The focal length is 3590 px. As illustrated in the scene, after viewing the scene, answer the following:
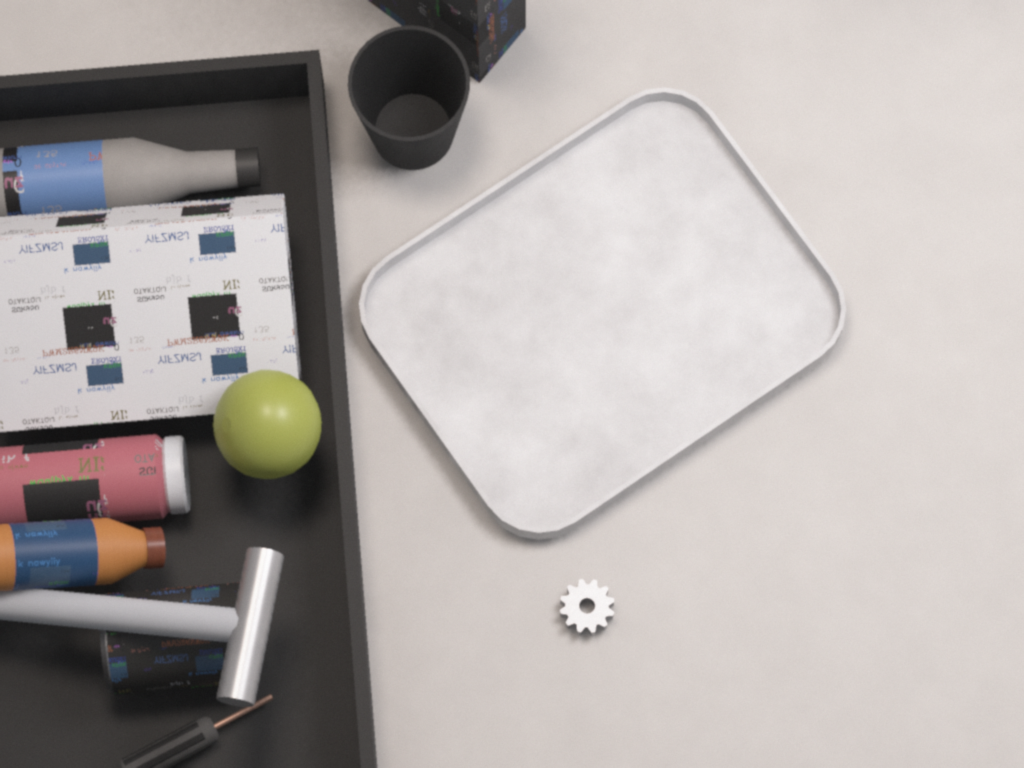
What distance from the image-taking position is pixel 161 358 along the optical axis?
2.64 m

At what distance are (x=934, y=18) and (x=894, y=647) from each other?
0.50 m

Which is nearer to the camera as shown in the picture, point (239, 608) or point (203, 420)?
point (239, 608)

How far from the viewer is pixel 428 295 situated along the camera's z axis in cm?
273.1

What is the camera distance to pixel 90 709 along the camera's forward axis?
8.682 feet

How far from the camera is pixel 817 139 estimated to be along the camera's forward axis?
276.7 centimetres

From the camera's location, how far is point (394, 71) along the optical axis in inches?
107.61

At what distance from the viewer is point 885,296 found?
2733 millimetres

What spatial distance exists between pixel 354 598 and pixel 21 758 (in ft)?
0.91

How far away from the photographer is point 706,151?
2.76 metres

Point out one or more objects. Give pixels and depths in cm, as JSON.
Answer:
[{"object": "hammer", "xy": [175, 619], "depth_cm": 254.7}, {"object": "gear", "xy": [583, 618], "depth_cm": 265.2}]

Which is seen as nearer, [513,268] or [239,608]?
[239,608]

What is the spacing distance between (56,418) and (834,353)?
1.928 feet

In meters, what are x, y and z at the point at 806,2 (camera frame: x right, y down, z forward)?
(0.230, -0.298, 2.797)

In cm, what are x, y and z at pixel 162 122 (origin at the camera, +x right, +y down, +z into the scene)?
(-27.0, -20.2, 276.8)

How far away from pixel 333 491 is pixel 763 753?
375 mm

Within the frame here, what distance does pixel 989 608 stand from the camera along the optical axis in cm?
266.9
